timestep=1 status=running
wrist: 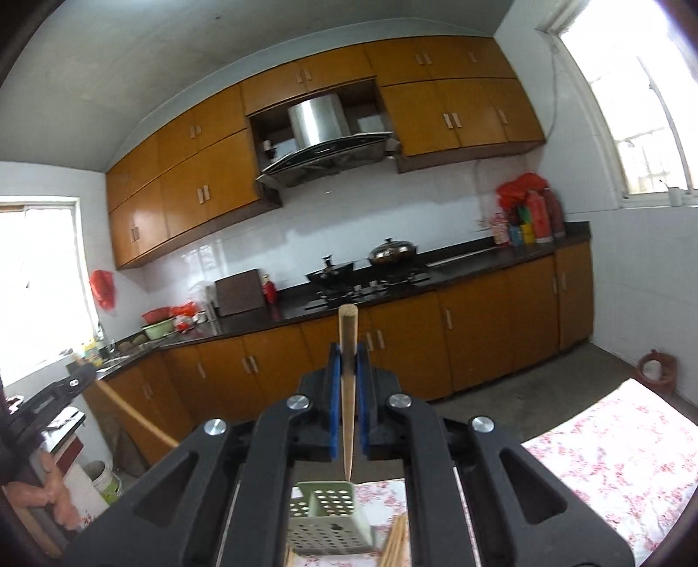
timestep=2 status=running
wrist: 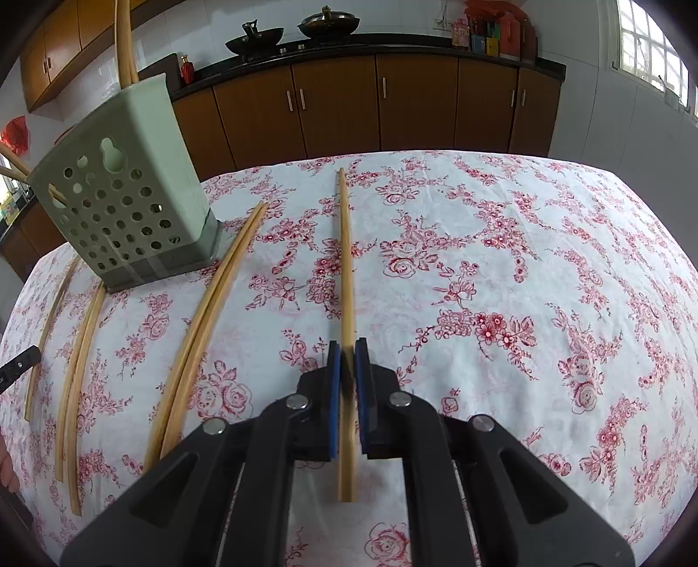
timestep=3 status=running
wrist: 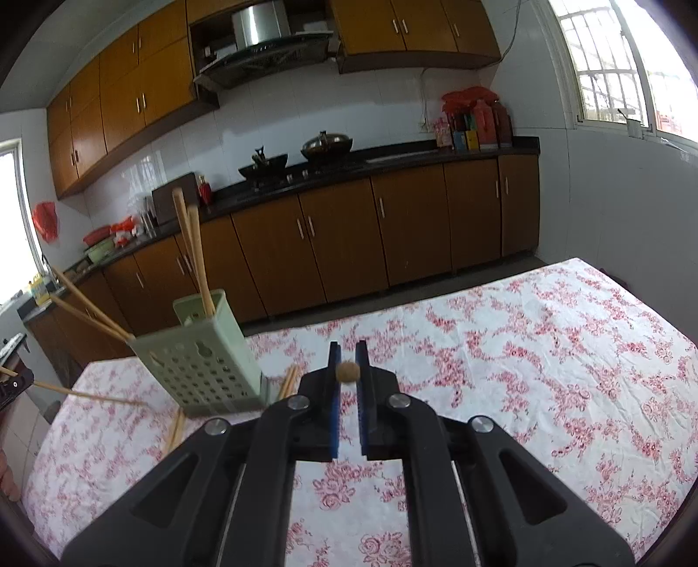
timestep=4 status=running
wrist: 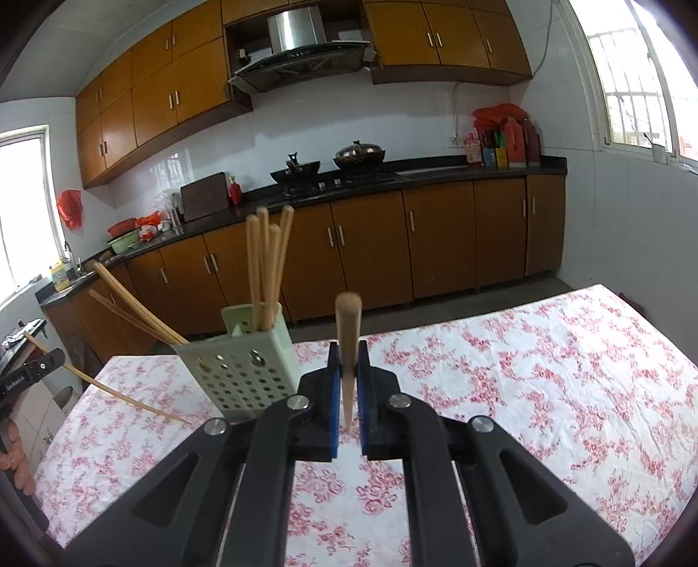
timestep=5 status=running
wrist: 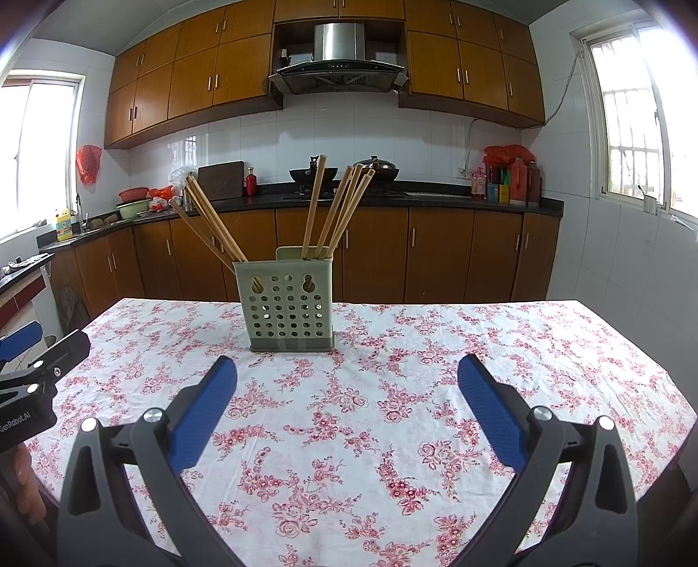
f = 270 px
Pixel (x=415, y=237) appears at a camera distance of 1.51 m.
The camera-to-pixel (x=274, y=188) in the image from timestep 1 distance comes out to 1.81 m.
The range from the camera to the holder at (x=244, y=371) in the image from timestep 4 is 0.27 m.
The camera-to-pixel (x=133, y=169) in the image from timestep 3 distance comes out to 1.54 m.
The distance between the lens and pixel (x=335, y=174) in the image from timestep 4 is 1.68 m.
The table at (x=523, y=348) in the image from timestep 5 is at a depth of 0.37 m.
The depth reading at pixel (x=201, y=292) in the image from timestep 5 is 1.64 m.
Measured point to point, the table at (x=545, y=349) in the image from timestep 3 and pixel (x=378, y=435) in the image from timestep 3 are 0.33 m apart.
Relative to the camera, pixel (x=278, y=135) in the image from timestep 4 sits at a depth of 1.67 m.
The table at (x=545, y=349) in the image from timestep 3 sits 0.27 m from the camera.
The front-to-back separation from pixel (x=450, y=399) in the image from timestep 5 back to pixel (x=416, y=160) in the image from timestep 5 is 1.58 m.
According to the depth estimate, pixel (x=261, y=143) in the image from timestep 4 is 1.69 m from the camera.
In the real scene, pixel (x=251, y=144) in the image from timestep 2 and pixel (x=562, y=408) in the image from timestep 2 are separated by 1.42 m, point to point.
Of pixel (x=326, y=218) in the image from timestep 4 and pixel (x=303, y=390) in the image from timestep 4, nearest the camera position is pixel (x=303, y=390) in the image from timestep 4.
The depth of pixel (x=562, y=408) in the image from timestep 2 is 0.09 m.
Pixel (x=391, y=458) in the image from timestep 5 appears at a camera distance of 0.22 m.
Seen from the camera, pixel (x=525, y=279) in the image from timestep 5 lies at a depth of 1.61 m.
